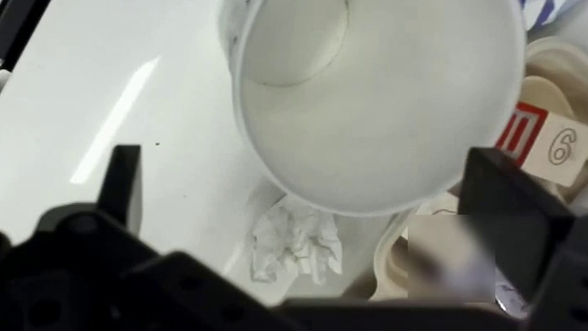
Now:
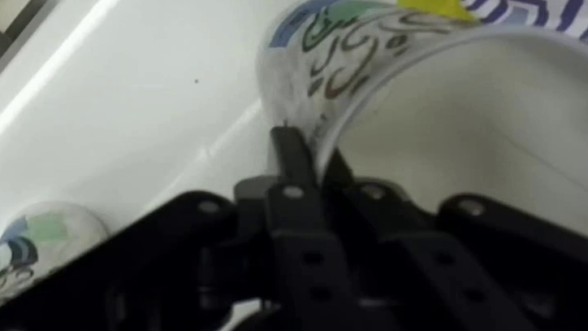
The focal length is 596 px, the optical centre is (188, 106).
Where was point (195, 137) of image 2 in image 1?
[171, 203]
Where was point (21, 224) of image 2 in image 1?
hidden
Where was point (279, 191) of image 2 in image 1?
on the gripper
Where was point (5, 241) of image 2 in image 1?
out of view
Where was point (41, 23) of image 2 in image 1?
out of view
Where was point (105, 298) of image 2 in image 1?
on the gripper
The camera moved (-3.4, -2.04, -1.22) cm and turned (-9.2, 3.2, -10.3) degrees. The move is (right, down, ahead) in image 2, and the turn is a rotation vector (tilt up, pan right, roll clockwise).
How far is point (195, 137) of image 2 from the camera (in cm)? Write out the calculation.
Same point in image 1: (171, 203)
Lens distortion: small
Corrected for the turn = (171, 203) rotated by (9.2, -3.2, 10.3) degrees = (130, 100)
Disparity in x = 130 - 195 = -65 px
Pixels from centre = 130 - 188 = -58 px
Depth = (focal length · move right - pixels from centre · move ahead) / disparity = (596 · (-3.4) - (-58) · (-1.22)) / (-65) = (-2026.4 - 70.76) / (-65) = -2097.16 / (-65) = 32.3 cm
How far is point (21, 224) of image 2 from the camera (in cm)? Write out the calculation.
Same point in image 1: hidden, so can't triangulate
Depth ≈ 31.6 cm
